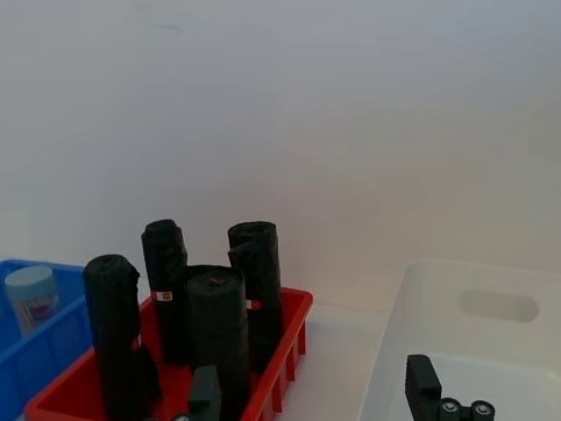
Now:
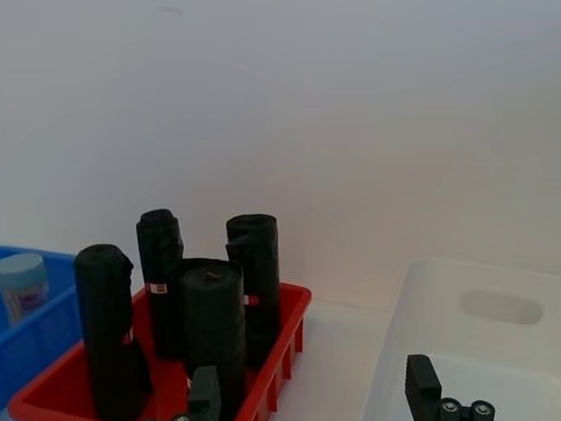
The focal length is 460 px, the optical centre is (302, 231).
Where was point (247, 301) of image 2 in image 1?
[249, 306]
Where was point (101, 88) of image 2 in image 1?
[105, 104]
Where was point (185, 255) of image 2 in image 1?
[189, 262]
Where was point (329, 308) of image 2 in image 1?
[332, 311]
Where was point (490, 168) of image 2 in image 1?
[483, 170]
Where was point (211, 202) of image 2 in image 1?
[213, 211]
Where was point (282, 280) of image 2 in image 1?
[283, 285]
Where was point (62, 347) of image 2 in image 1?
[73, 355]
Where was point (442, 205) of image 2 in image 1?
[438, 207]
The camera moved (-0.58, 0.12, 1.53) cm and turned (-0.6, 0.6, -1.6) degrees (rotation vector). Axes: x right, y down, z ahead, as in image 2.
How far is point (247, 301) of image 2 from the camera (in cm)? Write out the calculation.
Same point in image 1: (249, 306)
Lens distortion: small
Corrected for the turn = (249, 306) rotated by (0.6, -0.6, 1.6) degrees = (242, 300)
Parallax in x = 242 - 247 = -5 px, too small to triangulate
Depth ~ 43.8 cm
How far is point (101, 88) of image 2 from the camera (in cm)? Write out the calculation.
Same point in image 1: (105, 104)
Lens distortion: small
Corrected for the turn = (105, 104) rotated by (0.6, -0.6, 1.6) degrees = (102, 93)
Parallax in y = 93 - 88 = 5 px, too small to triangulate
Depth ~ 58.6 cm
